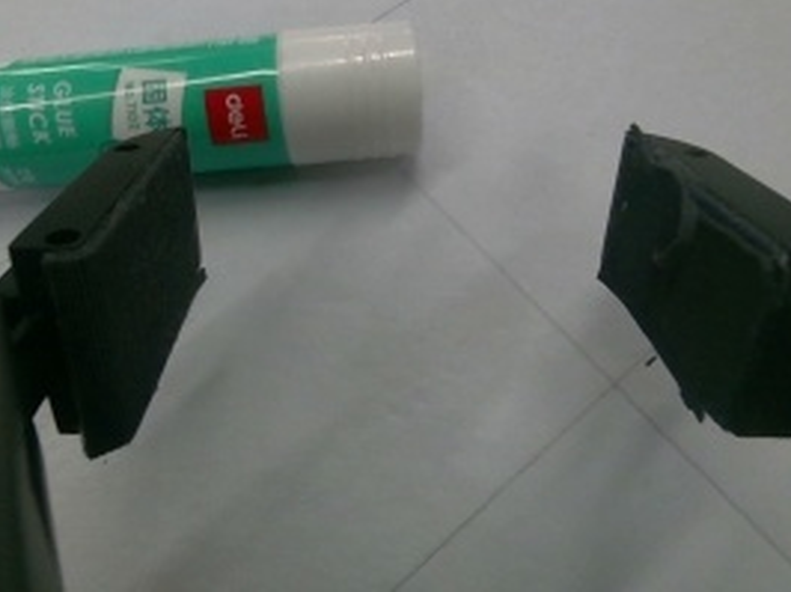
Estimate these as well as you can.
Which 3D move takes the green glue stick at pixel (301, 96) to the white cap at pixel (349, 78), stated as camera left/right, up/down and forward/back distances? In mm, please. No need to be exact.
right: 9 millimeters, up: 3 millimeters, forward: 1 millimeter
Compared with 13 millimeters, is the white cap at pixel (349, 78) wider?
yep
